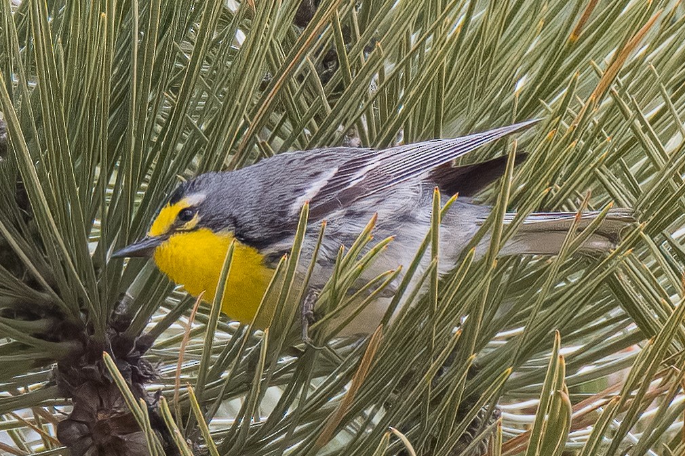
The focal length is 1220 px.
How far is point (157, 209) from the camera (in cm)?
27.2
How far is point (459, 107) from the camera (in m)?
0.281
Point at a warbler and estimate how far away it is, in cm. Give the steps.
Position in the image: (346, 211)
Edge pixels: (112, 256), (622, 211)
Size in pixels = sqrt((622 - 112)**2 + (256 - 211)**2) = 512 px
Physical size ~ 12.2 cm
Depth = focal length * physical size / size in pixels = 1220 * 12.2 / 512 = 29.1 cm
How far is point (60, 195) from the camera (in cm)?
23.5
